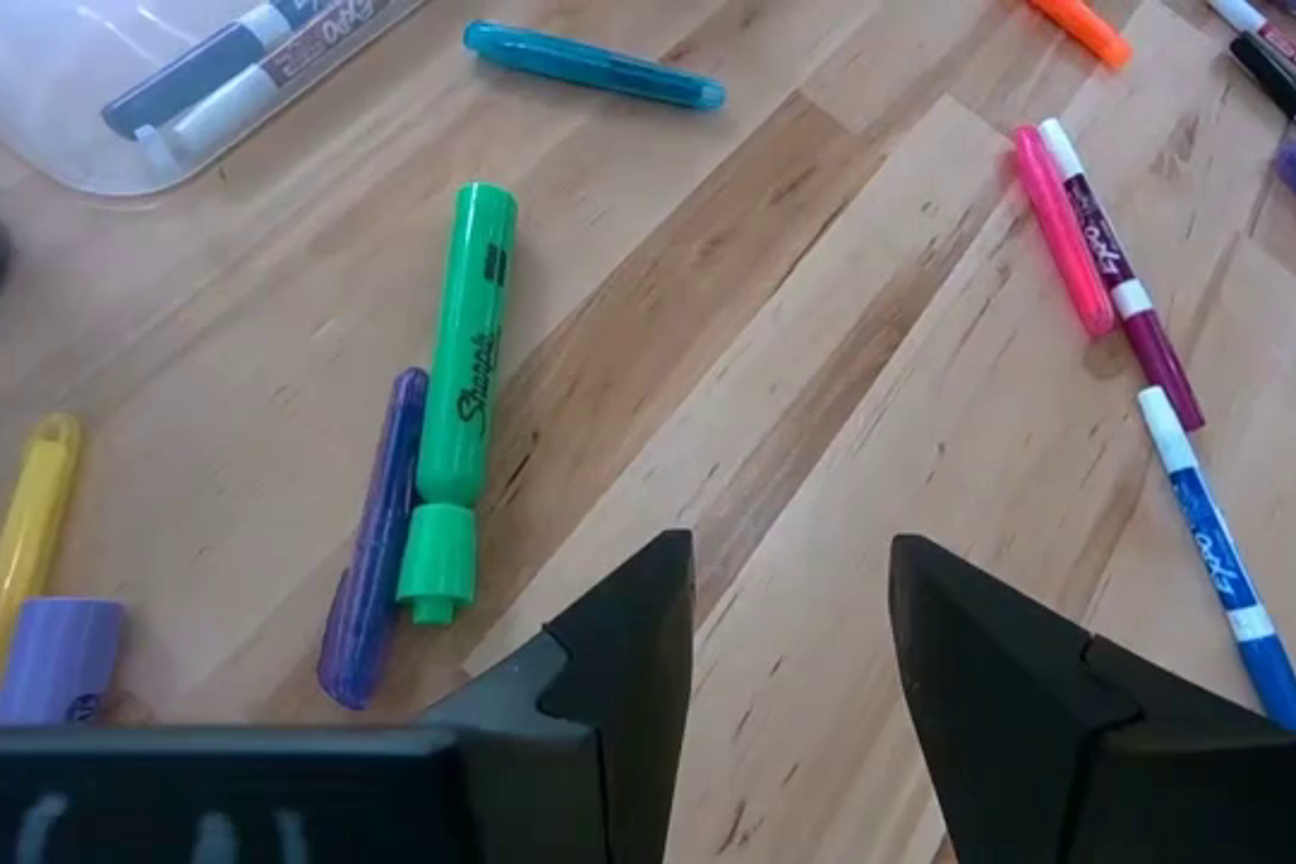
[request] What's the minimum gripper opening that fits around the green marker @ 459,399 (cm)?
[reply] About 1.6 cm.
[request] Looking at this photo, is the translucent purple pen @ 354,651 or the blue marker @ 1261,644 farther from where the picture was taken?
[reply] The blue marker.
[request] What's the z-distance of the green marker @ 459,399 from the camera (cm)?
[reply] About 20.5 cm.
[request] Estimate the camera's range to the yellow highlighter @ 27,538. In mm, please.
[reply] About 179 mm.
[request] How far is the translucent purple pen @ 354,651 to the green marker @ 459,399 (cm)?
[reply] About 6.7 cm.
